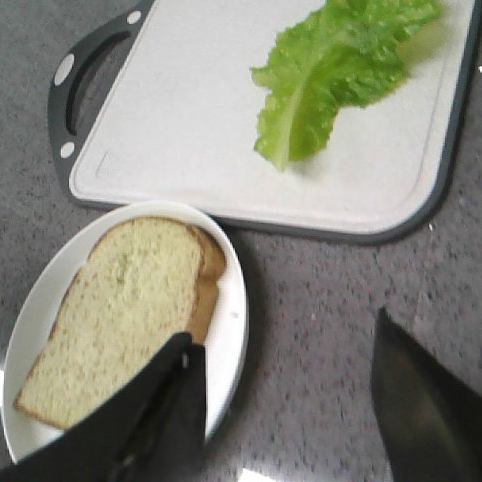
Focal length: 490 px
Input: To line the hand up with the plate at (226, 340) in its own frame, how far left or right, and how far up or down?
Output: left 3.3 cm; down 9.1 cm
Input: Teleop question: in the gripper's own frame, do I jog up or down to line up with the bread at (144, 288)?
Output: down
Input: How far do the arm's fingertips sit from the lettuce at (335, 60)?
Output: 26.1 cm
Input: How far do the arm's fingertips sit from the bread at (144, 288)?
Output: 21.6 cm
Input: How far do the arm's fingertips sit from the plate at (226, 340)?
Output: 17.7 cm
